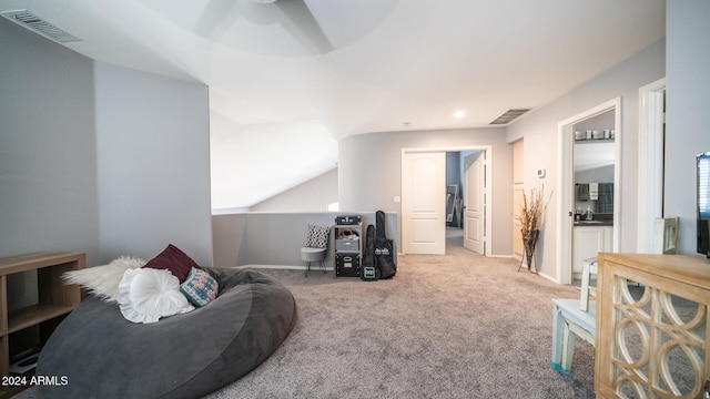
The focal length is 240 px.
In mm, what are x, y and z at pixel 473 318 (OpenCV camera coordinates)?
(1095, 1105, 2195)

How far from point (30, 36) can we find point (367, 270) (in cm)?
381

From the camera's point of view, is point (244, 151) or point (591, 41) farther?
point (244, 151)

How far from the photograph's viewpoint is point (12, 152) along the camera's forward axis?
5.82 feet

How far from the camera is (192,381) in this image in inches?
50.8

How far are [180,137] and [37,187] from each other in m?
1.12

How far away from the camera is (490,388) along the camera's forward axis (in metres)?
1.40

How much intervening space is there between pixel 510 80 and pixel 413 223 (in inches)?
113

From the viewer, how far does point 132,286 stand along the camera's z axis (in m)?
1.59

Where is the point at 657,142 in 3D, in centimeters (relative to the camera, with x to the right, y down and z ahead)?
(258, -49, 202)

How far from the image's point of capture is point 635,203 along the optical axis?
2191mm

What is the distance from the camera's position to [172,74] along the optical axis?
8.29 ft

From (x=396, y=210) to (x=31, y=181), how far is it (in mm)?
4426

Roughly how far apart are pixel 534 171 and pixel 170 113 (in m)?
4.87

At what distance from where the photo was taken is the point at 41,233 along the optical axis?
191 cm

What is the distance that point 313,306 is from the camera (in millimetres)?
2473

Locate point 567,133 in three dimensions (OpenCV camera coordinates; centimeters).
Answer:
(270, -84, 301)

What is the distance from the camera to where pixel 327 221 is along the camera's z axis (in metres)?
3.76

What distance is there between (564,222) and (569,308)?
7.14 feet

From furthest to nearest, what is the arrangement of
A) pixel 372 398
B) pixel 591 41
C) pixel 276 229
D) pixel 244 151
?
pixel 244 151 → pixel 276 229 → pixel 591 41 → pixel 372 398

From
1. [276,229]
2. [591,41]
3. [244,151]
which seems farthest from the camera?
[244,151]

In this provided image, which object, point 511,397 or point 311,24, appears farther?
point 311,24
